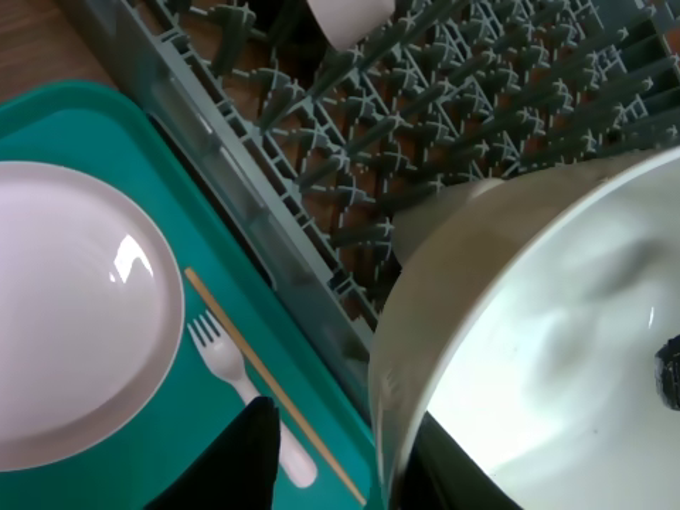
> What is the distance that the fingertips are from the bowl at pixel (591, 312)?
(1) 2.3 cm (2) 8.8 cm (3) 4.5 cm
2
